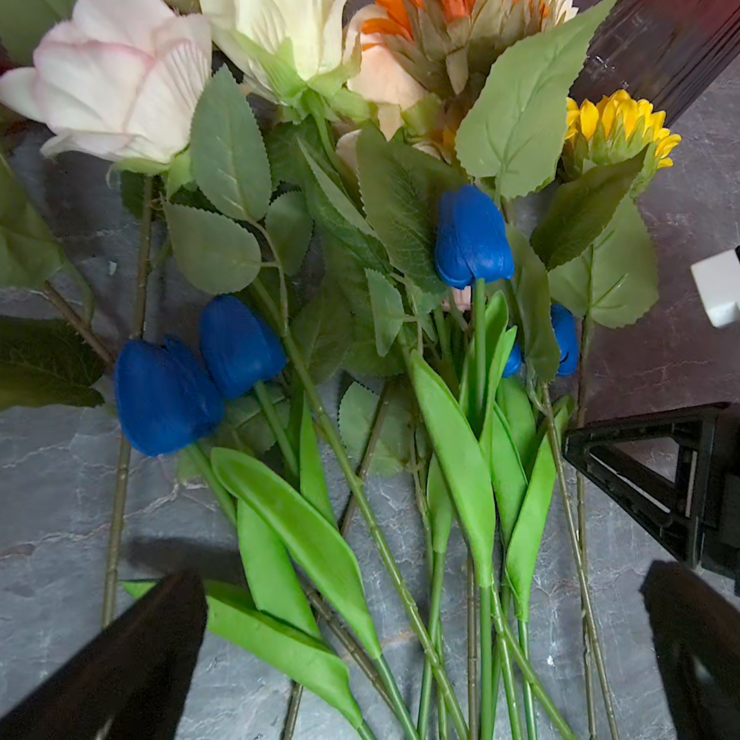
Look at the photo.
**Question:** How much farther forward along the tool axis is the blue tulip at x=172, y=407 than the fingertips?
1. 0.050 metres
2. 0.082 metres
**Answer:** 2

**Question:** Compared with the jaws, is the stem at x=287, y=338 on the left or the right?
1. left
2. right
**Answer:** 1

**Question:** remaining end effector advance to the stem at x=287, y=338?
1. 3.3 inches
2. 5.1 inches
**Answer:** 2

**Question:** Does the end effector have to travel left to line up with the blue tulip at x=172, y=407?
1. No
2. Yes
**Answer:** 2

